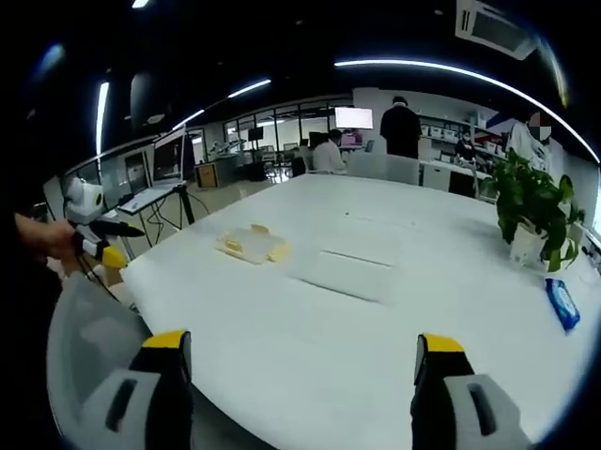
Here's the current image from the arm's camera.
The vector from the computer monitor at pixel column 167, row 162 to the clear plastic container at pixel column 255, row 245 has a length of 62.7 centimeters.
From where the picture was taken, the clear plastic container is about 47.6 centimeters away.
